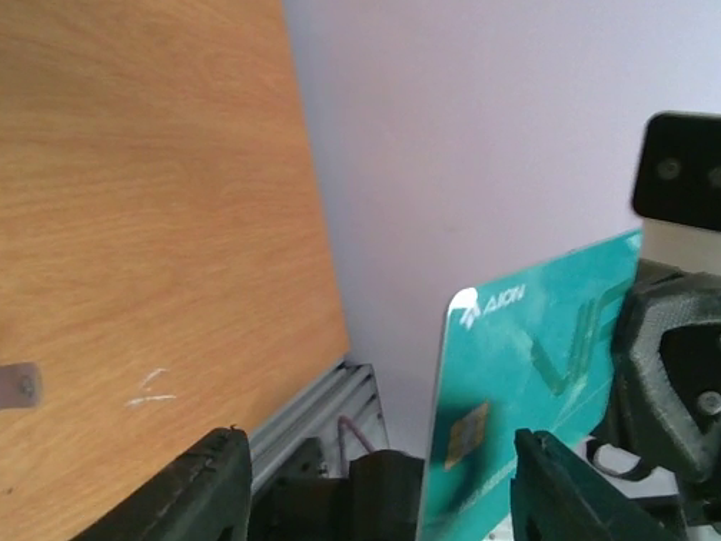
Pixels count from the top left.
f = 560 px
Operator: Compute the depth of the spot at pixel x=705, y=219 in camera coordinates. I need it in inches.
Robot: About 8.0 inches.
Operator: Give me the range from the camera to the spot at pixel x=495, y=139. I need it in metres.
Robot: Approximately 0.681 metres.
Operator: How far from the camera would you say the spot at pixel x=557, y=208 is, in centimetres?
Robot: Estimated at 67.2 centimetres.
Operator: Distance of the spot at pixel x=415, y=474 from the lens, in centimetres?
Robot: Around 44.8 centimetres.
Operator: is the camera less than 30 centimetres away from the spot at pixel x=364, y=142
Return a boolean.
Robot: False
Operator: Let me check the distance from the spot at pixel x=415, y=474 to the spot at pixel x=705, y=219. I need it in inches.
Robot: Around 12.5 inches.
